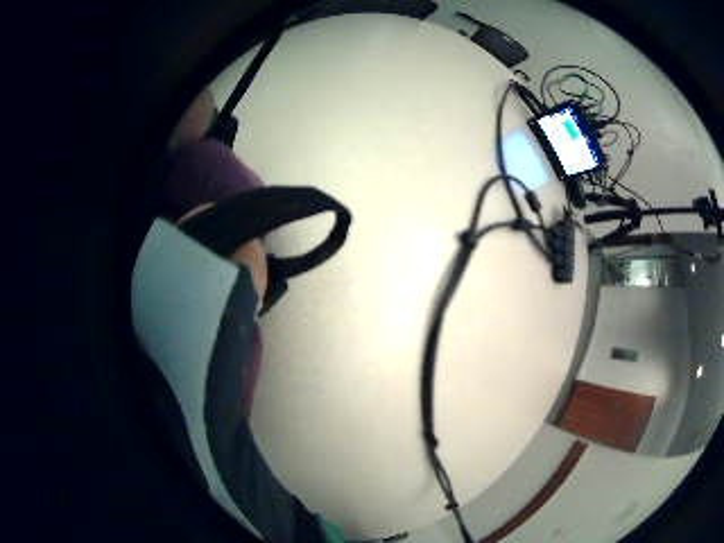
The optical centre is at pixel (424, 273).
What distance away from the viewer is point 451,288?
0.458ft

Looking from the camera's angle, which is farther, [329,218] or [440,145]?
[440,145]

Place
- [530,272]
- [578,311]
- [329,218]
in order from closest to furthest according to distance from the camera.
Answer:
[329,218] → [530,272] → [578,311]

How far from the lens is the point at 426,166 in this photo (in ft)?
0.448

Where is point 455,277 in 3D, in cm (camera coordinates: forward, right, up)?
(14.1, 2.4, -0.3)

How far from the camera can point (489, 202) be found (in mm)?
167

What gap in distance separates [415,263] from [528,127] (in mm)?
327

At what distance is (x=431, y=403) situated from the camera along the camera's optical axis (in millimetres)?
127

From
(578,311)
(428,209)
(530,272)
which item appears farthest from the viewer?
(578,311)

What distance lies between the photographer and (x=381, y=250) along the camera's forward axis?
120 millimetres

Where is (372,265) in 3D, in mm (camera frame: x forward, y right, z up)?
(117, -34, 5)

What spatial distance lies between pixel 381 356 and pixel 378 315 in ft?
0.095

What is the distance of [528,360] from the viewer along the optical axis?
19.2 centimetres

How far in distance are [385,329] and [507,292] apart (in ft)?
0.407

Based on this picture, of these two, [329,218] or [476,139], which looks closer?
[329,218]

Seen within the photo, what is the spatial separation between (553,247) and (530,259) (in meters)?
0.058

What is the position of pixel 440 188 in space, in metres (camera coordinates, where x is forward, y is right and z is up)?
(0.141, 0.013, 0.069)

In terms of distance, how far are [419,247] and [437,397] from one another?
123 millimetres

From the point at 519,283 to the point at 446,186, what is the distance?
12.4cm

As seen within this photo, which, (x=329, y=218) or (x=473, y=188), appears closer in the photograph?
(x=329, y=218)

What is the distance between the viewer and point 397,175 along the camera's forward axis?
0.411 feet

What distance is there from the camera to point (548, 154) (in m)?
0.236

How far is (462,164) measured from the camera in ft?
0.504
